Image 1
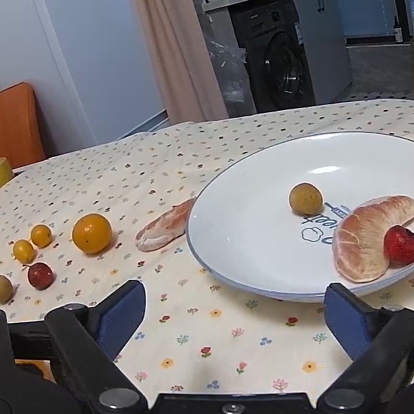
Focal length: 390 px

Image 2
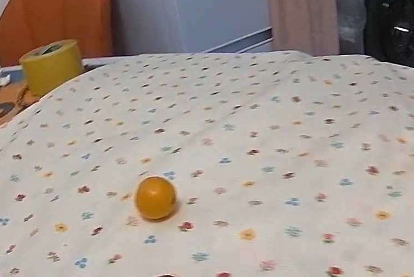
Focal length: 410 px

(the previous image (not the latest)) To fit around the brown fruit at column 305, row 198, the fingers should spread 27 millimeters.
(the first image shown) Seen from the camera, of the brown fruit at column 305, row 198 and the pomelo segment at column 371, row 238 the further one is the brown fruit.
